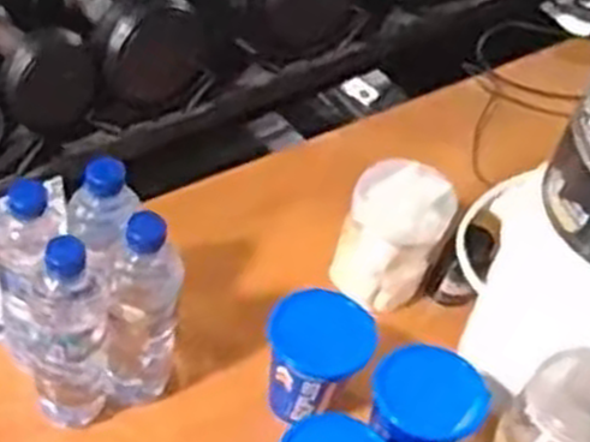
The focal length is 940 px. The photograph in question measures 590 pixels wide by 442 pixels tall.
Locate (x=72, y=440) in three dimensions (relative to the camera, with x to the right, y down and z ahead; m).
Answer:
(-0.208, 0.207, 0.859)

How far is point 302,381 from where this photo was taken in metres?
0.85

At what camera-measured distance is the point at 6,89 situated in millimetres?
976

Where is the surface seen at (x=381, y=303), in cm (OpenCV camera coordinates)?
(8.1, 8.5, 99.1)

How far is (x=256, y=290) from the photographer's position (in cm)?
101.1

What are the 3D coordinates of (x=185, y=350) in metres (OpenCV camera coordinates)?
(-0.109, 0.128, 0.936)

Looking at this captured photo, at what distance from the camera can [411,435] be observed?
0.81 metres

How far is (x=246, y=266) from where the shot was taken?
1025mm

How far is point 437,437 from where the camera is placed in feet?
2.68

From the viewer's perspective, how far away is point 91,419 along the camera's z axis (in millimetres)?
869

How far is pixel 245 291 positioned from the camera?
100.5cm

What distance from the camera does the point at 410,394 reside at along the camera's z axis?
0.82 meters
